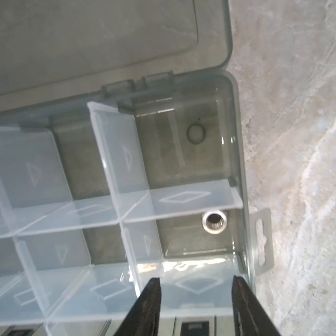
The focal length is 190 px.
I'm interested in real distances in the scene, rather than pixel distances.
Prompt: From point (101,242), how far is point (334,316)? Reply in plain English.
Response: Close to 0.238 m.

Prompt: Tell me how far into the scene point (285,207) sits, measured from the camera. Reply in plain English.
Response: About 0.146 m.

Prompt: What distance is point (36,79) from the camera at? Reply in plain English.
Response: 0.173 m, roughly.

Prompt: I'd like the distance from the camera to point (101,242). Reply in plain English.
Response: I'd estimate 0.190 m.

Prompt: From where this photo was taken, how far away is point (16,54)? Reply in plain English.
Response: Depth: 0.172 m.

Prompt: Let me know the depth of point (185,175). Reply in plain English.
Response: Its depth is about 0.159 m.

